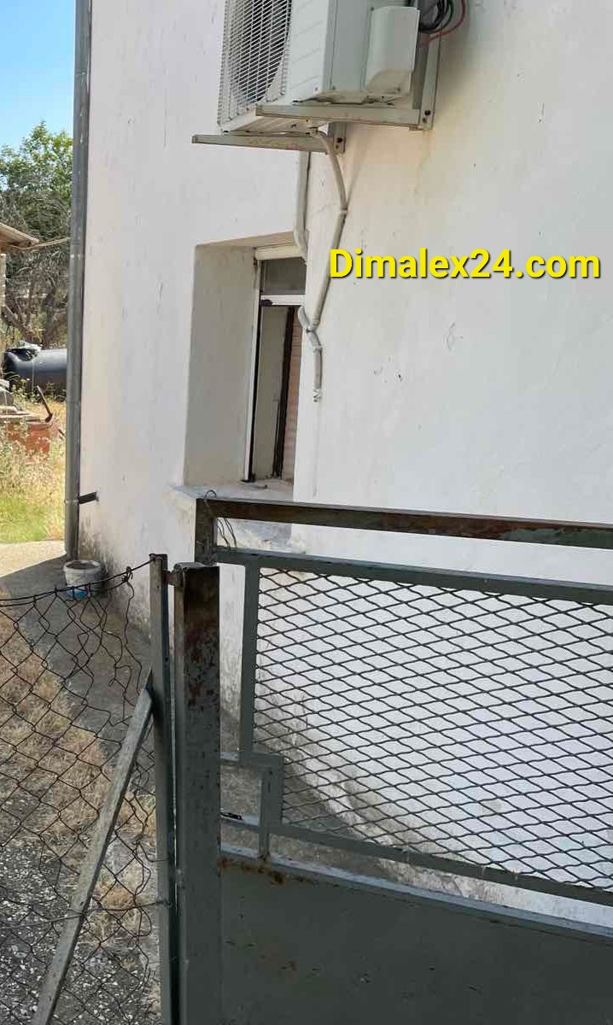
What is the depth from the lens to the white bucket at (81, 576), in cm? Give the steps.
Edge pixels: (63, 576), (105, 576)
Actual size parallel to the image plane ~ 29.6 cm
Apparent size = 105 - 63 = 42 px
Focal length ~ 870 px
Depth = focal length * actual size / apparent size = 870 * 29.6 / 42 = 613.1 cm
